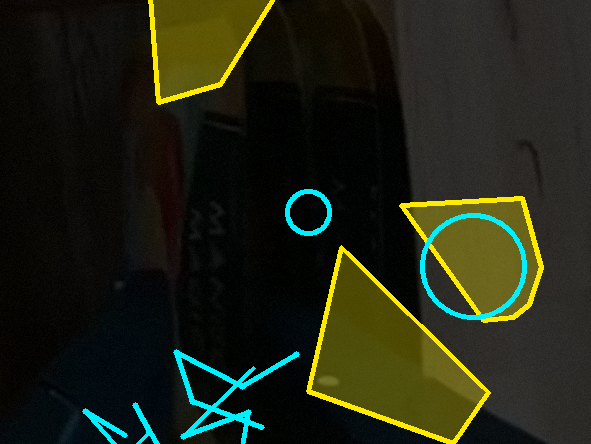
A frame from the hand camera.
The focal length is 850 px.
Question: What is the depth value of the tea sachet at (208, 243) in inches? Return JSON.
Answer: {"value_in": 3.9}

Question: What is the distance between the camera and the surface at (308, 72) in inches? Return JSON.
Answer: {"value_in": 3.9}

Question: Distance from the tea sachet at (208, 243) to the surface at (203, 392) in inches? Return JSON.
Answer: {"value_in": 0.7}

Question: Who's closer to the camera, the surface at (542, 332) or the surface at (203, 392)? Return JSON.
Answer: {"value": "surface at (203, 392)"}

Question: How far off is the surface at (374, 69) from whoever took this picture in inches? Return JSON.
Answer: {"value_in": 3.8}

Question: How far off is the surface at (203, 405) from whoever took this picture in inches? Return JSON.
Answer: {"value_in": 4.0}

